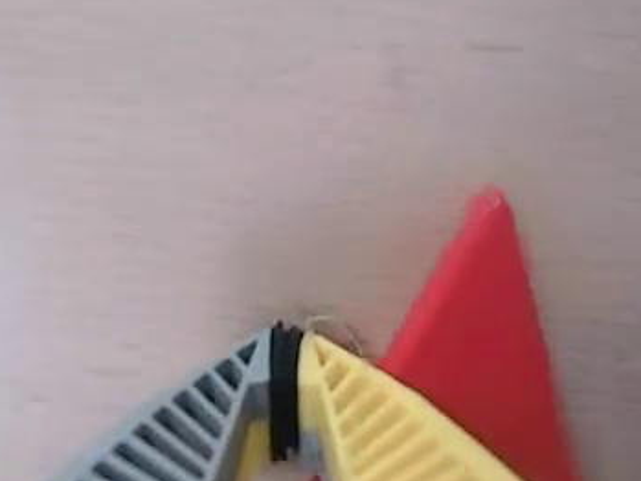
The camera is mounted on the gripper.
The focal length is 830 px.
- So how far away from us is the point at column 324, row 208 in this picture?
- It's about 117mm away.
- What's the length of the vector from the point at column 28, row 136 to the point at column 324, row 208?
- ~41mm
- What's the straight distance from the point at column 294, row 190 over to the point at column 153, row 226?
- The distance is about 20mm.
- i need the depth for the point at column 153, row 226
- 117mm from the camera.
